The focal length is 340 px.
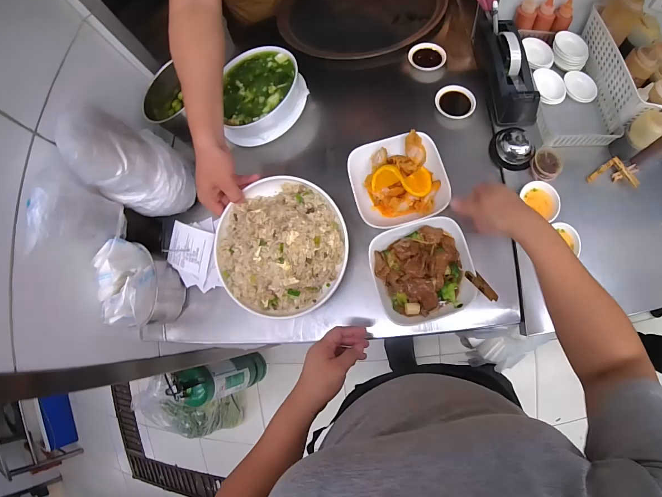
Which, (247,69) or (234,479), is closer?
(234,479)

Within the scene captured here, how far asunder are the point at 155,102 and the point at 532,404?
166.2 cm

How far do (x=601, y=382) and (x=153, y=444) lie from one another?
204.3 cm

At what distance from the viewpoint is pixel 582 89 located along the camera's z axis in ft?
1.565

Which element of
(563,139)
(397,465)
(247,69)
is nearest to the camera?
(397,465)

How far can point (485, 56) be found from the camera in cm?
50.9

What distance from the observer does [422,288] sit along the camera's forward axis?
481 millimetres

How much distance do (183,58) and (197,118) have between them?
11.8 cm

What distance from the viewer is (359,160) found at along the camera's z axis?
0.553 metres

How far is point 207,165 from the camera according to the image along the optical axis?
0.493 m

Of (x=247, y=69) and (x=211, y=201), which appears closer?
(x=211, y=201)

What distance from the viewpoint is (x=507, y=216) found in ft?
1.231

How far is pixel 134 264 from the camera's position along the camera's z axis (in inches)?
21.81

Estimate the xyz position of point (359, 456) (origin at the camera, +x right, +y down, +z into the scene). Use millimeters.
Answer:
(14, 158, 227)

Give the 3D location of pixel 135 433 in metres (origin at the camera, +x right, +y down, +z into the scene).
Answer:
(-1.219, 1.045, 1.562)

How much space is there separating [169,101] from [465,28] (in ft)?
2.298

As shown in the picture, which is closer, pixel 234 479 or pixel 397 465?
pixel 397 465

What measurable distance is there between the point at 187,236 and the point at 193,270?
6.0 centimetres

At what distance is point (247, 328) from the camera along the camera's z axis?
1.956 ft

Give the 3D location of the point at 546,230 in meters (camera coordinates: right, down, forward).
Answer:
(0.251, -0.023, 0.347)

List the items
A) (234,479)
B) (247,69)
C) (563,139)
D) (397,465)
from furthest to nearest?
1. (247,69)
2. (563,139)
3. (234,479)
4. (397,465)

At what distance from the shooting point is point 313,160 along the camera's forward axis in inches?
24.36

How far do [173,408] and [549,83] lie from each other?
132.3 centimetres
